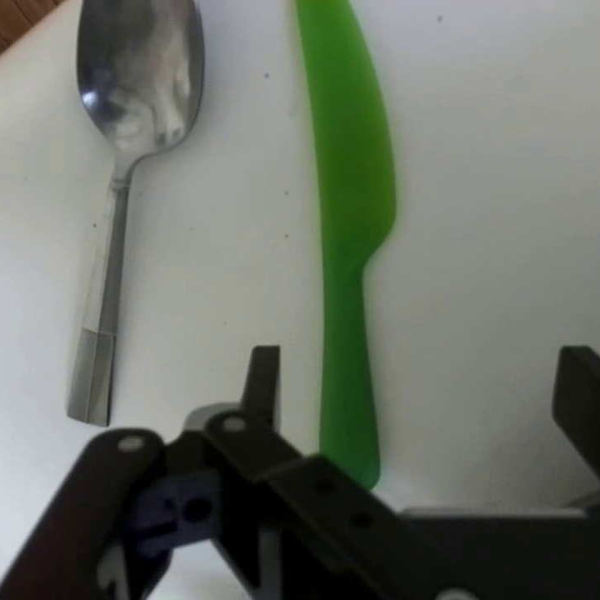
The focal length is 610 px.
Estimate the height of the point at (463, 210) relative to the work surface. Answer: Approximately 0.0 in
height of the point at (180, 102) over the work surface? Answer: Approximately 0.7 in
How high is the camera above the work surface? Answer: Approximately 7.0 in
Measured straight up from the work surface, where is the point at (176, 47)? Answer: Approximately 0.8 in
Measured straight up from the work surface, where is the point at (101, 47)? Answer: Approximately 0.7 in
